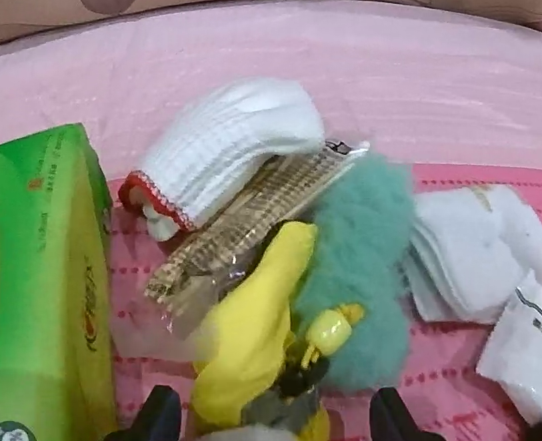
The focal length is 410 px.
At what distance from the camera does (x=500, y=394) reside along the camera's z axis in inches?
5.32

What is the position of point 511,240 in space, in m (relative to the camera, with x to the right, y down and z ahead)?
(0.109, 0.006, 0.164)

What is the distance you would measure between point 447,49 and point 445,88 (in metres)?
0.058

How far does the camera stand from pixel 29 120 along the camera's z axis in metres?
0.234

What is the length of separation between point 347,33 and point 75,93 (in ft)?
0.637

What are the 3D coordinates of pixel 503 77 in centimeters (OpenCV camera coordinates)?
(17.3, -11.5, 26.2)

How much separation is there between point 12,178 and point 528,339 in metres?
0.198

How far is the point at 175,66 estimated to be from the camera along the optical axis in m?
0.254

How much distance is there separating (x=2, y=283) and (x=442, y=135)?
221mm

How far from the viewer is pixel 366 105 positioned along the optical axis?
0.751ft

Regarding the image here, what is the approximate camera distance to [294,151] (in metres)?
0.146

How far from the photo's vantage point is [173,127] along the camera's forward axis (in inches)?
5.94

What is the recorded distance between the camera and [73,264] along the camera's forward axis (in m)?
0.108

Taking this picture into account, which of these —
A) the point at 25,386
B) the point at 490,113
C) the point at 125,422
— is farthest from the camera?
the point at 490,113

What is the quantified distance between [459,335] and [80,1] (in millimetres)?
353

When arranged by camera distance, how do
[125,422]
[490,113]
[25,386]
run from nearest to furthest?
1. [25,386]
2. [125,422]
3. [490,113]

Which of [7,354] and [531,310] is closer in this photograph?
[7,354]

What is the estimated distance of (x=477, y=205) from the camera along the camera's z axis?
0.170 meters

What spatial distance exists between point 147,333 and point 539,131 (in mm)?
265

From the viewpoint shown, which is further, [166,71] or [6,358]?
[166,71]

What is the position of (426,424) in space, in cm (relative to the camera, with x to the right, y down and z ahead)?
(5.8, 7.4, 13.0)

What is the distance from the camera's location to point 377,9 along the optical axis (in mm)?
306
